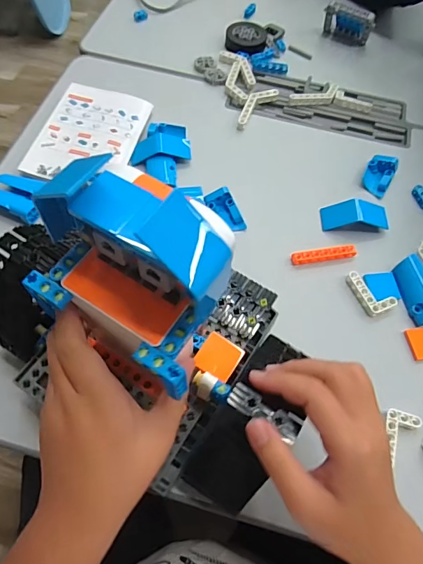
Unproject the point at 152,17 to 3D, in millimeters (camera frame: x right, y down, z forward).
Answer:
(-88, -395, 615)

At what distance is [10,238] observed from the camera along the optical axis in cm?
31.0

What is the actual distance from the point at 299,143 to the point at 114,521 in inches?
17.50

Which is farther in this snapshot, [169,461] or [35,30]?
[35,30]

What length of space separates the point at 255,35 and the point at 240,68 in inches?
2.56

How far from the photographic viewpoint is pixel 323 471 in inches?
9.41

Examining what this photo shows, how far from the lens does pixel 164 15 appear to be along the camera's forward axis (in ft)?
2.03

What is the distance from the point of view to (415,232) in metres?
0.45

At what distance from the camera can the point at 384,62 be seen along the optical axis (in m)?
0.59

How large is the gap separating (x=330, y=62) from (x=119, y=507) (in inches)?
23.99

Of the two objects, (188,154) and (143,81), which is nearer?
(188,154)

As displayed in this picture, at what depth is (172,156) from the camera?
1.567 ft

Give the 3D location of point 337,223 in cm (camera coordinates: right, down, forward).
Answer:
(13.8, -6.4, 45.2)

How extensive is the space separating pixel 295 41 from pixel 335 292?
16.21 inches

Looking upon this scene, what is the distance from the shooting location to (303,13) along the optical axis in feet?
2.12

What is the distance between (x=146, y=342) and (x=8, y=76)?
1.51m

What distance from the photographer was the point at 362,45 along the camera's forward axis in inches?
24.10

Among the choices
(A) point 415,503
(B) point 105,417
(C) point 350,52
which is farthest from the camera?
(C) point 350,52

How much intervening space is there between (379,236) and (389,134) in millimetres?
164

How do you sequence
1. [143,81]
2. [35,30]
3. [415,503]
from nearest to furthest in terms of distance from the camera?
[415,503]
[143,81]
[35,30]

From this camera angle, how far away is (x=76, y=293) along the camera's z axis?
23.6cm

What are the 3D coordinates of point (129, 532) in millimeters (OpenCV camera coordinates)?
(-94, 289, 474)

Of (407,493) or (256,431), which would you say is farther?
(407,493)
